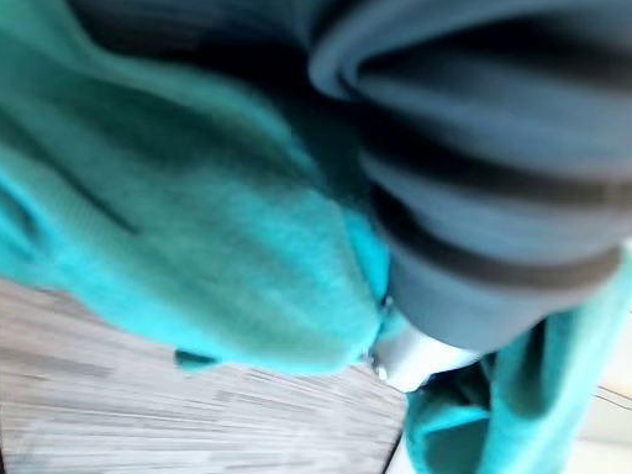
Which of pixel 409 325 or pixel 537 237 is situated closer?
pixel 537 237

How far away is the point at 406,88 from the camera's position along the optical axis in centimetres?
6.6

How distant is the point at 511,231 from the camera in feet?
0.23

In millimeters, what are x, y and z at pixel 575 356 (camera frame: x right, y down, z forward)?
(65, 30, 95)

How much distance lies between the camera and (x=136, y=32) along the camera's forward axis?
79 millimetres

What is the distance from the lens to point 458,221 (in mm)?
71

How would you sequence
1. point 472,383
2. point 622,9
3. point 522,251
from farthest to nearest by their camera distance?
point 472,383, point 522,251, point 622,9

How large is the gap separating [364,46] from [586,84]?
34mm

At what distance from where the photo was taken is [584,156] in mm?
65

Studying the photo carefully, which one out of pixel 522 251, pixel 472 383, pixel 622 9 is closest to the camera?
pixel 622 9

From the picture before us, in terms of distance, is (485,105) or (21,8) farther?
(21,8)

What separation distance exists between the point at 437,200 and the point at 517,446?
0.08 m

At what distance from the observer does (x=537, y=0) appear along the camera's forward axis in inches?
2.10

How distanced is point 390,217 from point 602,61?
0.04 metres

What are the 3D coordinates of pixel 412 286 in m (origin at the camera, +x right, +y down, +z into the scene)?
(0.022, 0.012, 0.086)

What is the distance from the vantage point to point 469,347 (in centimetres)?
9.3

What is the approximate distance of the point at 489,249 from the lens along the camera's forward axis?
7.5 cm

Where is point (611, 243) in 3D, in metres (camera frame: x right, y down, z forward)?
(0.056, 0.001, 0.074)

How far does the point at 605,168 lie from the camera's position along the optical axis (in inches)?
2.61

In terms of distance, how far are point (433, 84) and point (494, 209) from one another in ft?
0.08

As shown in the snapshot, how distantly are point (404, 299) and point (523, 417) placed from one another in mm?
48

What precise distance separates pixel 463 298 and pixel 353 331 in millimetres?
28

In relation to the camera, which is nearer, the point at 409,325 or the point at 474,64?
the point at 474,64
